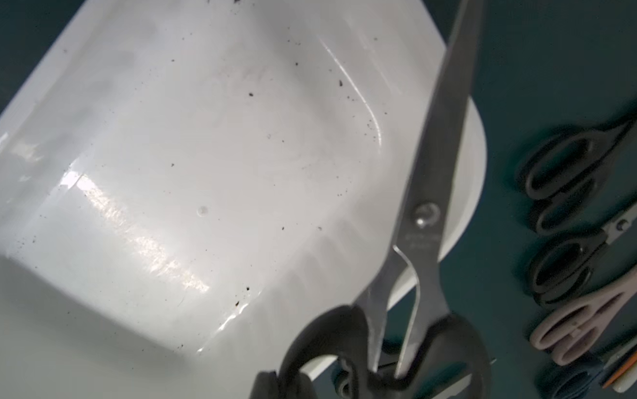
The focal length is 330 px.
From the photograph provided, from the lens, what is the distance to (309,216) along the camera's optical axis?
0.199 m

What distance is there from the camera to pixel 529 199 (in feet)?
0.857

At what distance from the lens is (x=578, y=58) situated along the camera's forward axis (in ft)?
0.748

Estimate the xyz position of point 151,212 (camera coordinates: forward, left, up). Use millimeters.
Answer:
(173, 94, -7)

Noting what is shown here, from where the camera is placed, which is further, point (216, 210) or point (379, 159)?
point (379, 159)

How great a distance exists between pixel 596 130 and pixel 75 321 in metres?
0.361

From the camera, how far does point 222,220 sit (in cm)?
18.5

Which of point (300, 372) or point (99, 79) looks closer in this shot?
point (300, 372)

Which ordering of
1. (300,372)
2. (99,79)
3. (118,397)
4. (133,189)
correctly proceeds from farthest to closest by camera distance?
(118,397)
(133,189)
(99,79)
(300,372)

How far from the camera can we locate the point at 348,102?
18.6 centimetres

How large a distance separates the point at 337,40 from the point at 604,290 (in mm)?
337

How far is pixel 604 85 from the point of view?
24.3 centimetres

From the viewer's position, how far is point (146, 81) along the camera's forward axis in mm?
151

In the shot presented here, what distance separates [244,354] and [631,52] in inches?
12.51

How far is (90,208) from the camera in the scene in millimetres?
163

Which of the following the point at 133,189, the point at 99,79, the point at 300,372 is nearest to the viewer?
the point at 300,372

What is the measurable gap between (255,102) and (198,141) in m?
0.036

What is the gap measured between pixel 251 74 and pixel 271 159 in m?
0.043

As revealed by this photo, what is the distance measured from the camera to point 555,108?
0.779 feet

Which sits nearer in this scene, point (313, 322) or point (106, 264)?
point (313, 322)

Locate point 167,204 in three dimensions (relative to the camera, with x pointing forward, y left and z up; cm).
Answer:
(17.4, 8.5, -0.3)

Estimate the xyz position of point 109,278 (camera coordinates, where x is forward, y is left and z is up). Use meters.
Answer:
(0.178, 0.123, -0.043)
